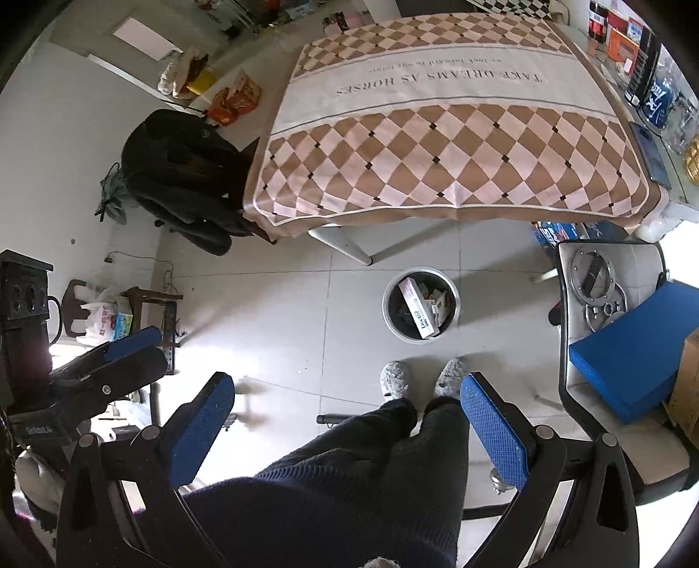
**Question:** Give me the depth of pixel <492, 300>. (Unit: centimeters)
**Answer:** 101.0 cm

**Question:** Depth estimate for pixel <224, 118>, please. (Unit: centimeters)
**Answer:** 192.7 cm

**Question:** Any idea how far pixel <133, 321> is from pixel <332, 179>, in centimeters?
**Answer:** 183.8 cm

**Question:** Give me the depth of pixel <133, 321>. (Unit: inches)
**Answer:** 57.9 in

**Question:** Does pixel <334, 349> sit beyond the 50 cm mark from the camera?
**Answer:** yes

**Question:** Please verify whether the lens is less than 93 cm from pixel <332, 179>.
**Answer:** yes

